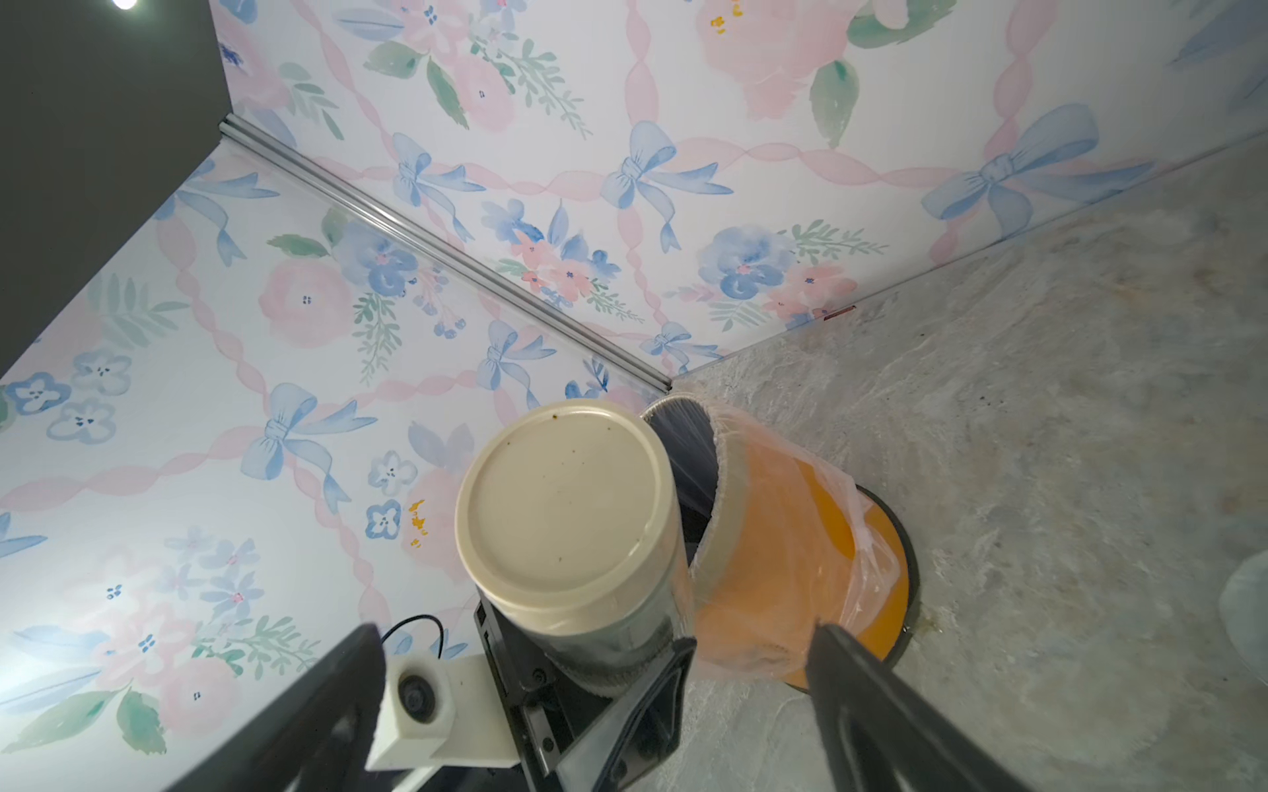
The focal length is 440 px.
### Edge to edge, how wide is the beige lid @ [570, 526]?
Approx. 74 mm.

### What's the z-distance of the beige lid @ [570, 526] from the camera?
Approx. 149 mm.

